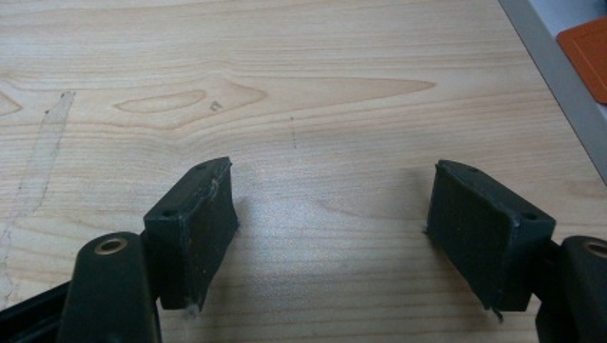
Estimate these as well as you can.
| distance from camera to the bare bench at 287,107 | 12.8 cm |
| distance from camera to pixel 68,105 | 12.8 cm |
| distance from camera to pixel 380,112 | 12.8 cm |
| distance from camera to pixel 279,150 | 11.9 cm |
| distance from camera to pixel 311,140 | 12.1 cm |
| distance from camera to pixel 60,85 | 13.3 cm |
